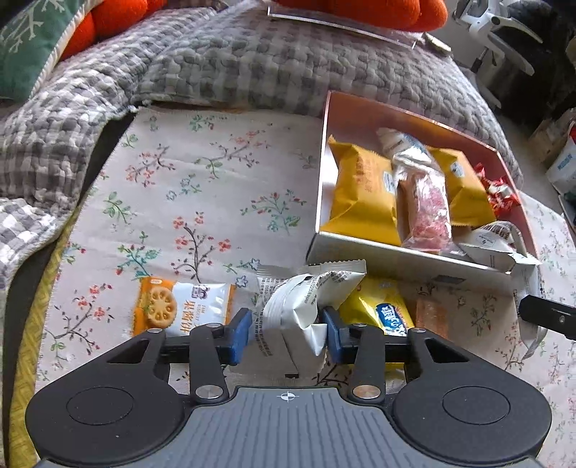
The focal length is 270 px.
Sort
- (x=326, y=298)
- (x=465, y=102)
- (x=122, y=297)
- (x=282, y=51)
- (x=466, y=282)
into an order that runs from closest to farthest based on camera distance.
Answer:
(x=326, y=298), (x=122, y=297), (x=466, y=282), (x=282, y=51), (x=465, y=102)

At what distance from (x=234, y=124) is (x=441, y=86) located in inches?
11.27

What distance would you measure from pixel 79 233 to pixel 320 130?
0.28 meters

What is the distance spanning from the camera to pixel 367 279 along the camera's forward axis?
0.640 feet

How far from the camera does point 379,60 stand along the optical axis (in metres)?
0.27

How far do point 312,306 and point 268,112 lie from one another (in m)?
0.25

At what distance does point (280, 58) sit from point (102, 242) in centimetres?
27.2

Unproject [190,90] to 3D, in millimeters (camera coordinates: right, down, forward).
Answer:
(-116, -186, 261)

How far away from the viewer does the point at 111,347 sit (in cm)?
15.9

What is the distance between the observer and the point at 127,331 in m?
0.17

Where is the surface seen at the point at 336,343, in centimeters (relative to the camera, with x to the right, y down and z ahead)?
(1.9, 3.7, 10.0)

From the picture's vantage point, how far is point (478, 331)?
0.20 metres

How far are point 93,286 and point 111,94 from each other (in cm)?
23.4

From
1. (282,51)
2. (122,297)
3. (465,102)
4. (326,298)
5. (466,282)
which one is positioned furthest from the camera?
(465,102)

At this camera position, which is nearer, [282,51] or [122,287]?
[122,287]

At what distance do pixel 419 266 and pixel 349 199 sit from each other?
0.07m

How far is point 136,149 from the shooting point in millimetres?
242

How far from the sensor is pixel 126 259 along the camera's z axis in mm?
191

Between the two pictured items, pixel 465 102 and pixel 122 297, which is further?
pixel 465 102

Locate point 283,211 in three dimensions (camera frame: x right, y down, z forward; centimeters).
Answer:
(-0.5, -3.3, 23.3)

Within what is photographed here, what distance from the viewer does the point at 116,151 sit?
22.9cm

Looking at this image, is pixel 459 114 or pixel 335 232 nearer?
pixel 335 232

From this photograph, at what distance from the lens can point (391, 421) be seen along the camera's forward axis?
4.9 cm
